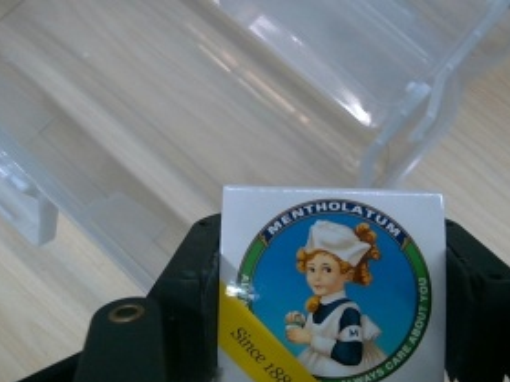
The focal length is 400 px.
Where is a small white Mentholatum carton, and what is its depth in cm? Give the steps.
Location: (333, 273)
Edges: (221, 295), (445, 302)
Size in the image = sqrt((445 - 221)^2 + (302 - 295)^2) = 224 px
Actual size ≈ 4.3 cm
Depth = focal length * actual size / size in the image = 400 * 4.3 / 224 = 7.7 cm
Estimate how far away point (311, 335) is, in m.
0.07
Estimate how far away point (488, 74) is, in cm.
31.7
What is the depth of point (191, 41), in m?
0.31
